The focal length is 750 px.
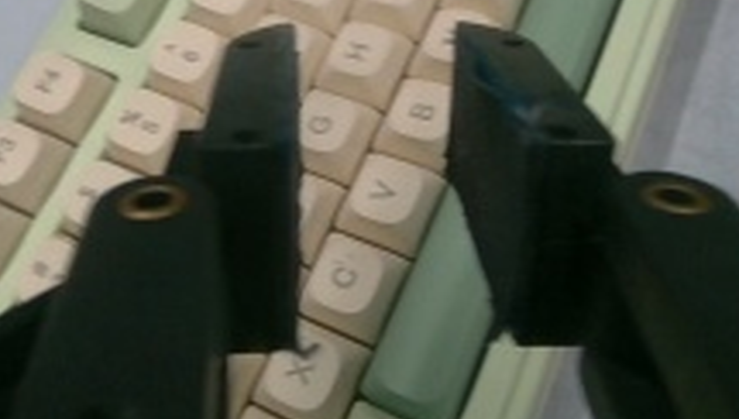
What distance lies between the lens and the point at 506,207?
0.09 meters

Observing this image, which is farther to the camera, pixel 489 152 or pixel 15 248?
pixel 15 248

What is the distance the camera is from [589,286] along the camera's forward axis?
0.09m

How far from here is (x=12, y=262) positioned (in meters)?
0.16

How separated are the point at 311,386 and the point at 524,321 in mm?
60

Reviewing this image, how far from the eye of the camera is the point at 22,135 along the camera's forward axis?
0.535 feet

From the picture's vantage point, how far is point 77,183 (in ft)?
0.52

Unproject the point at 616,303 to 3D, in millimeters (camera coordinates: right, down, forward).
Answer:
(26, 10, 81)

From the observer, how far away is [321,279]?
0.14 m

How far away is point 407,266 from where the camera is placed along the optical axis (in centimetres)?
14.8

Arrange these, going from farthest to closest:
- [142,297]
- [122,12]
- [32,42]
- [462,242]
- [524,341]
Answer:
[32,42], [122,12], [462,242], [524,341], [142,297]

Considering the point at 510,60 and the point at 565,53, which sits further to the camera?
the point at 565,53

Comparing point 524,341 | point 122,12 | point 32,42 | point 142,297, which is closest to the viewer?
point 142,297

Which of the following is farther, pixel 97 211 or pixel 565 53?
pixel 565 53

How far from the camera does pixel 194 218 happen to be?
7.5 cm

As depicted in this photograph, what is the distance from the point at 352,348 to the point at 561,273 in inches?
2.46

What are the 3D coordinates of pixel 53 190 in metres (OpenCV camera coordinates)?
(-0.072, -0.004, 0.168)

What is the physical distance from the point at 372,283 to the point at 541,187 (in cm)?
6.5

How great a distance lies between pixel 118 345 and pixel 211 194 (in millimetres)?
22

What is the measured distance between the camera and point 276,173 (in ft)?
0.26

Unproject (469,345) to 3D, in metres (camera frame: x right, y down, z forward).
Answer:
(0.018, 0.024, 0.139)

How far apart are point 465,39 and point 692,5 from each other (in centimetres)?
10.3
